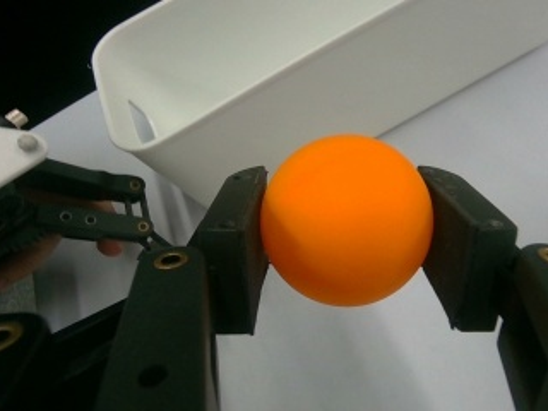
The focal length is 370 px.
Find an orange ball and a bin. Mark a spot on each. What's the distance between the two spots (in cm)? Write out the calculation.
Orange ball: pixel (346, 216), depth: about 7.9 cm
Bin: pixel (312, 71), depth: about 17.7 cm
Gap across the image: about 6.7 cm
Depth gap = 17.7 - 7.9 = 9.8 cm
Straight-line distance = sqrt(gap across the image^2 + depth gap^2) = sqrt(6.7^2 + 9.8^2) = 11.9 cm
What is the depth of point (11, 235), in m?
0.164
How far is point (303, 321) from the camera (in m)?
0.211
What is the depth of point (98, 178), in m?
0.183
